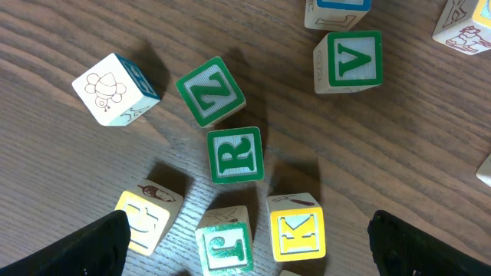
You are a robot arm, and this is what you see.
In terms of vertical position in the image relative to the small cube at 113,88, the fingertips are further down.
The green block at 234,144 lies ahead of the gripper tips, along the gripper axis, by 52 mm.
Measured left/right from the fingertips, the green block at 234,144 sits 6 mm left.
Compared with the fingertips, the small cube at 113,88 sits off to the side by 73 mm left.
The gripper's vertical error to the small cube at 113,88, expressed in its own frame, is 37 mm up.
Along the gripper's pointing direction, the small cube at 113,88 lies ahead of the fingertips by 64 mm.
